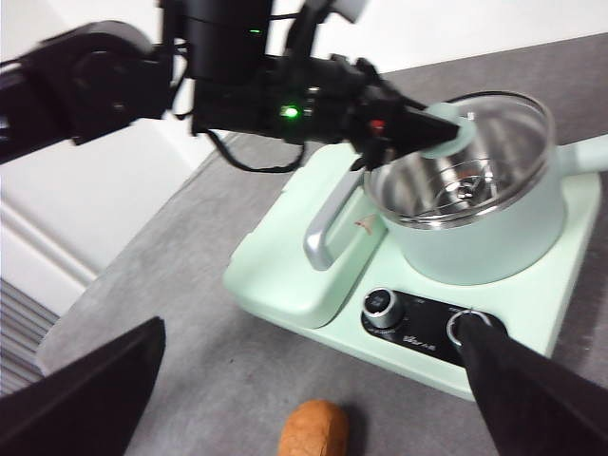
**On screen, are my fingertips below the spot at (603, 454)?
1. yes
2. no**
2

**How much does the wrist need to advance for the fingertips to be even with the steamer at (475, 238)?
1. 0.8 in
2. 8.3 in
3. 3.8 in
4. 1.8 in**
2

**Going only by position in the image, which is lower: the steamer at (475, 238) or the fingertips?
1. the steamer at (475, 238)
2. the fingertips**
2

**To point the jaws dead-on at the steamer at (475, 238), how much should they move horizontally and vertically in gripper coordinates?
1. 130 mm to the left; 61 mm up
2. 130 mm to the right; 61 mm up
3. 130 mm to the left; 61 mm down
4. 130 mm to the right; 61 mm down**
4

